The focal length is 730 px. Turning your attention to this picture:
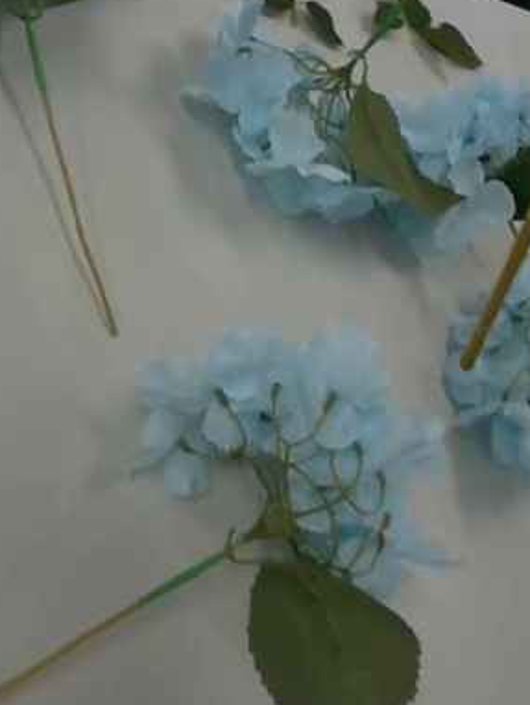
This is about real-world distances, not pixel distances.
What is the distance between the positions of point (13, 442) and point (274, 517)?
0.123 meters

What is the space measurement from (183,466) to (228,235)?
149 millimetres

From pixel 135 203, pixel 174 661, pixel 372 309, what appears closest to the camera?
pixel 174 661

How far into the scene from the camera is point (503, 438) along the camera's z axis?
480 millimetres

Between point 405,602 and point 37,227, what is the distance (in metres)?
0.287

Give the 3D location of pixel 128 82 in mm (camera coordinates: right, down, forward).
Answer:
(-84, -167, 439)

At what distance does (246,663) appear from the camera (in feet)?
1.145

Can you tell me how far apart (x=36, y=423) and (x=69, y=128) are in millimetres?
172

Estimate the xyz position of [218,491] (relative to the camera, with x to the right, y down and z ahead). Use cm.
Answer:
(-2.3, 7.0, 37.4)

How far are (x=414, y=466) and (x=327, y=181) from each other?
0.603ft

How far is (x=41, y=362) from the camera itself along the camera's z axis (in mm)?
345

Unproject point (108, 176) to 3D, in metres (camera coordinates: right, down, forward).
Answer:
(-0.088, -0.100, 0.405)

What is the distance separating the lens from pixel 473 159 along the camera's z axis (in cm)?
49.7

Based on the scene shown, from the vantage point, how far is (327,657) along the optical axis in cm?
36.3

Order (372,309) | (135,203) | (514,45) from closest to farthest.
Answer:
(135,203) < (372,309) < (514,45)

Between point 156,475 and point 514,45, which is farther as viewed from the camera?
point 514,45

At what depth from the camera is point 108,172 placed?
0.406 meters

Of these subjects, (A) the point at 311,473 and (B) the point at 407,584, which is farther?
(B) the point at 407,584

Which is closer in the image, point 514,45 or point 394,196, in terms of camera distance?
point 394,196

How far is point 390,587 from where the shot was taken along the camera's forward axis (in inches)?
13.98

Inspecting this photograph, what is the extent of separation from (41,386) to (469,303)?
0.342 meters

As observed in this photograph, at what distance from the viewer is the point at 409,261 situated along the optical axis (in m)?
0.529

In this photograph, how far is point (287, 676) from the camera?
356 mm
